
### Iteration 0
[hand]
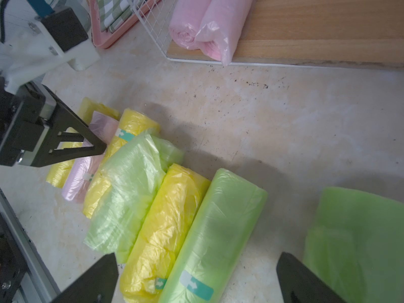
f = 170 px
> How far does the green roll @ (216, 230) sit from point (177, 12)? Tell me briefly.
Around 9.3 inches, point to point.

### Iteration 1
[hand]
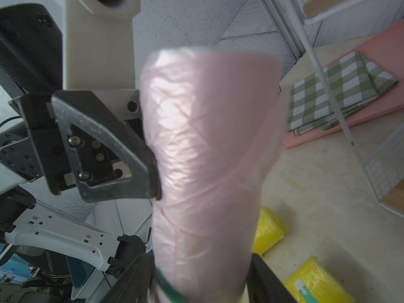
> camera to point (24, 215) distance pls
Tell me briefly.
Approximately 12.1 inches.
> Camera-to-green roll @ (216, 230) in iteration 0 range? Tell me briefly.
Depth: 5.4 inches.
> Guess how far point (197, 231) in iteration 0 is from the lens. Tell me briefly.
It's roughly 5.6 inches from the lens.

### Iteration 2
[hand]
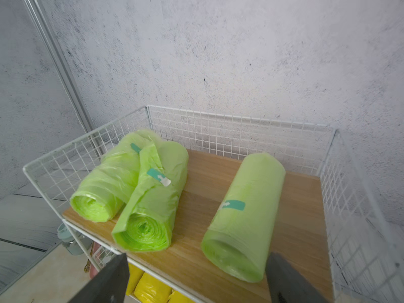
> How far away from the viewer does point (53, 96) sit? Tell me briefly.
I'd say 22.7 inches.
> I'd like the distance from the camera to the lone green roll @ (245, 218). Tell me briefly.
Somewhere near 5.6 inches.
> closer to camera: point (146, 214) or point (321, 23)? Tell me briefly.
Point (146, 214).
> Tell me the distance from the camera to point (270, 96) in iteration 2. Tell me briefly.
Around 14.0 inches.
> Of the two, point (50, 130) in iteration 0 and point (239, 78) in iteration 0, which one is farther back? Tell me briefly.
Point (239, 78) in iteration 0, by depth.
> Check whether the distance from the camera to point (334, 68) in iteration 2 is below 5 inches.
No.
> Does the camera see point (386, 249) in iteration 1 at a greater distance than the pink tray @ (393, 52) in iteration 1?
No.
